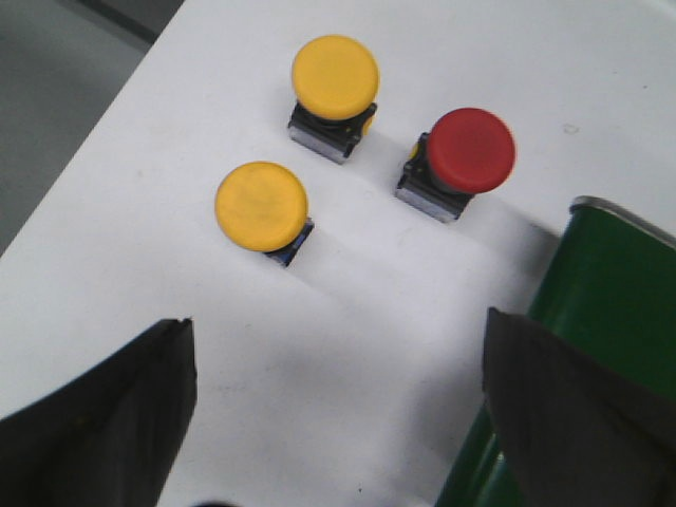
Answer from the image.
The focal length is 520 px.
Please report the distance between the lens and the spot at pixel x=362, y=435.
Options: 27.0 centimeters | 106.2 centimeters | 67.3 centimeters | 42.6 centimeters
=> 27.0 centimeters
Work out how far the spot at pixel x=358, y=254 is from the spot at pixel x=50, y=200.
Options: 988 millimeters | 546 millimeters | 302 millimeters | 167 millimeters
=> 167 millimeters
